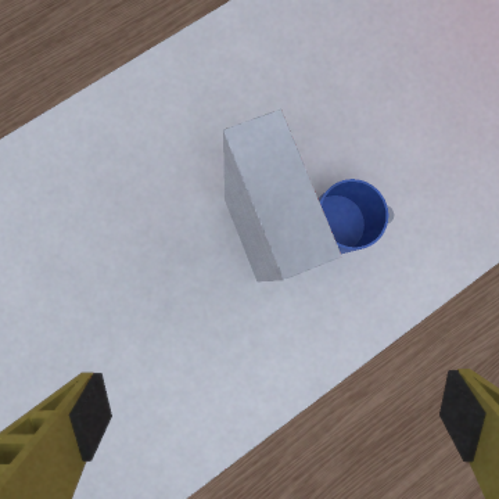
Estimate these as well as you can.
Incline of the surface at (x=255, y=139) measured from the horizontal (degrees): 0
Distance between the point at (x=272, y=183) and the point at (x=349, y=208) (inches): 11
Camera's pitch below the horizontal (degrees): 84
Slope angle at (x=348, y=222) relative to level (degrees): 0
